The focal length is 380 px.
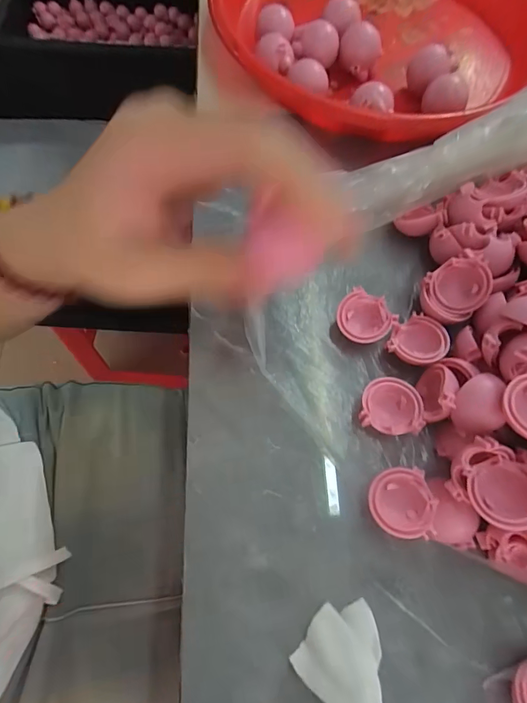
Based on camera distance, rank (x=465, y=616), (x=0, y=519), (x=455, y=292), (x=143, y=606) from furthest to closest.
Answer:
1. (x=143, y=606)
2. (x=0, y=519)
3. (x=455, y=292)
4. (x=465, y=616)

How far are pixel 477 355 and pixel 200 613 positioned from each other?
17.7cm

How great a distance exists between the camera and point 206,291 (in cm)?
15.5

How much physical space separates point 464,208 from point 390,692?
239mm

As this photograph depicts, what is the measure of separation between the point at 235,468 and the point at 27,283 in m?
0.14

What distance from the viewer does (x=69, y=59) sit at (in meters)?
0.54

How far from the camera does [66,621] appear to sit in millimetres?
290

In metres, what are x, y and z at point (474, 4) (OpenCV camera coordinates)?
(0.172, -0.283, 0.311)

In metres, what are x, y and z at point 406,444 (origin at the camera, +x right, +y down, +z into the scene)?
(0.074, 0.048, 0.197)

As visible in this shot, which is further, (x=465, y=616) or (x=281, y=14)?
(x=281, y=14)

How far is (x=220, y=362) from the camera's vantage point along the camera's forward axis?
0.21 m

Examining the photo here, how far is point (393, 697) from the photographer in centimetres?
16.0

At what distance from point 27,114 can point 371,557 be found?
2.590 feet

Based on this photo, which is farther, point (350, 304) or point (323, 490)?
point (350, 304)

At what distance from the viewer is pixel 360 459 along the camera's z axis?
0.640ft

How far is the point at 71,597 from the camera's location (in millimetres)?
291

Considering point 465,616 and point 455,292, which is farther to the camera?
point 455,292

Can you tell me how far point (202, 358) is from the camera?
21.2 cm

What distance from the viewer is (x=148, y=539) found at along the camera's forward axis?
0.32 m

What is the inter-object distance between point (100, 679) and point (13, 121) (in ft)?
2.53

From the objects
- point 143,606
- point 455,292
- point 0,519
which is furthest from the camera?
point 143,606

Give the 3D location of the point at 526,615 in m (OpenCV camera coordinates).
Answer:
(0.118, 0.118, 0.171)

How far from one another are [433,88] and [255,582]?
0.32 m
